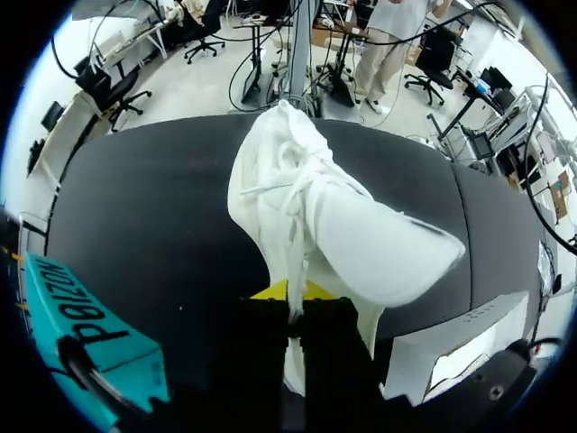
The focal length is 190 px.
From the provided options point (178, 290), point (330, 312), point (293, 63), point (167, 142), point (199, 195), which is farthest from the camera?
point (293, 63)

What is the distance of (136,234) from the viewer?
238mm

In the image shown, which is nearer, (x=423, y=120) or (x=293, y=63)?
(x=293, y=63)

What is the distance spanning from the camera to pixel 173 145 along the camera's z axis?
0.303 metres

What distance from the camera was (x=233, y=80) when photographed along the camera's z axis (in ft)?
4.614

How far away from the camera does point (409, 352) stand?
0.593 feet

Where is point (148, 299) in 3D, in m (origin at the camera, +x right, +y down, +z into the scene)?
(-0.221, 0.134, 0.204)

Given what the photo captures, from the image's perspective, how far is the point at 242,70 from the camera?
148.7 centimetres

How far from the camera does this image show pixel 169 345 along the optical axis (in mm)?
183

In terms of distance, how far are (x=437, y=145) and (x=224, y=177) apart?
1953 millimetres

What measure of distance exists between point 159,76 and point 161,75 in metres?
0.055

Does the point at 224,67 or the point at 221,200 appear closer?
the point at 221,200

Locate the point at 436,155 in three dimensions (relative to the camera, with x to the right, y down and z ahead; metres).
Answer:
(0.331, -0.130, 0.330)

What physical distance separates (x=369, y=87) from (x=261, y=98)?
88.7 cm

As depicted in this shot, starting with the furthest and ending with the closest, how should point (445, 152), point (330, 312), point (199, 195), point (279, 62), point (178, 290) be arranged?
1. point (279, 62)
2. point (445, 152)
3. point (199, 195)
4. point (178, 290)
5. point (330, 312)

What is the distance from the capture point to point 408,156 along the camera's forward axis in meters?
0.317

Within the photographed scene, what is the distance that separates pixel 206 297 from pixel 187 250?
71 millimetres

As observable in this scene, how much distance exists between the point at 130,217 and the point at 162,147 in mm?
153

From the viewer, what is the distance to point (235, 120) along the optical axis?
326 millimetres

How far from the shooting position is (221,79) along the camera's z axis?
58.47 inches

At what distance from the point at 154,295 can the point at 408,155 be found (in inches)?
20.16

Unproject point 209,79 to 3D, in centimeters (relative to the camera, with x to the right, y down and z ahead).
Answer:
(-86.8, -138.4, 149.2)

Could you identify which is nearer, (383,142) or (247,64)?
(383,142)
